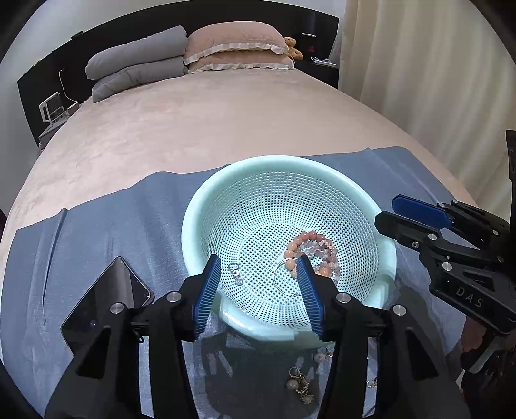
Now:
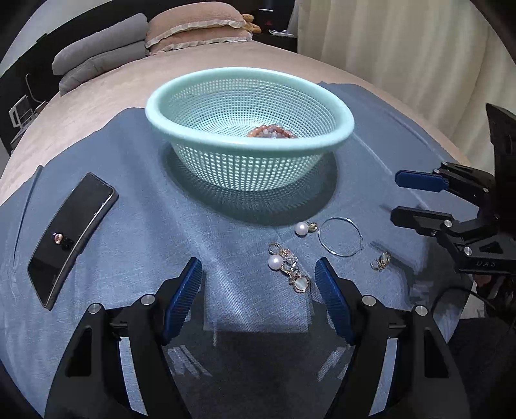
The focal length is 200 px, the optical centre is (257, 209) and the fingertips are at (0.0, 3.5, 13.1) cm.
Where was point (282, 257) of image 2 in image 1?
[298, 381]
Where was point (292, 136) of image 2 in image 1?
[332, 249]
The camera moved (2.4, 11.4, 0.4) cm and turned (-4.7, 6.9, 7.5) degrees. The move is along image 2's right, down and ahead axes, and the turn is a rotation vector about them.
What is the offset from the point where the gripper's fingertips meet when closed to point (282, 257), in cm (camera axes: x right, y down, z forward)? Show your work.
Match in image 1: (298, 381)
Lens distortion: too large to triangulate
Estimated depth ≈ 15.4 cm
Right of the camera = (x − centre x) × depth ÷ focal length = (282 − 257) × 15.4 ÷ 200 = 1.9 cm
Down from the camera = (y − centre y) × depth ÷ focal length = (257 − 209) × 15.4 ÷ 200 = 3.7 cm
Offset = (right, down, depth) − fingertips = (1.9, 3.7, 15.4) − (0.0, 3.5, 13.1) = (1.9, 0.2, 2.3) cm
Between the fingers? no
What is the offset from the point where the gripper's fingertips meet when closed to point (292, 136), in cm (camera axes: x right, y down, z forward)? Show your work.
Match in image 1: (332, 249)
Lens distortion: too large to triangulate
Estimated depth ≈ 24.8 cm
Right of the camera ≈ 4.6 cm
Down from the camera ≈ -9.7 cm
Offset = (right, down, depth) − fingertips = (4.6, -9.7, 24.8) − (0.0, 3.5, 13.1) = (4.6, -13.2, 11.7) cm
Between the fingers? no
